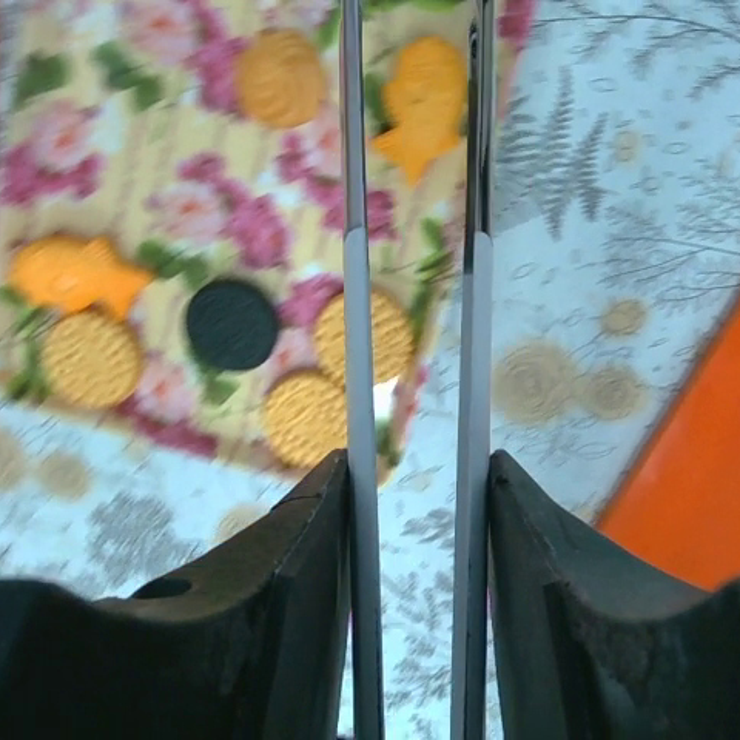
> Which direction, left or right, do you sweep the black cookie to get it farther from the gripper, as the camera sees it?
Left
> Is the gripper's left side, from the camera's view, the side facing the black cookie?
Yes
> If the camera swivels sideways, in which direction, left or right, does the floral tray seen at (137,162) get centred before it is lost?
Left
> The patterned cloth seen at (683,99) should sit in the middle of the final image. Trimming is not allowed, only adding canvas: which side, left or right?
Right
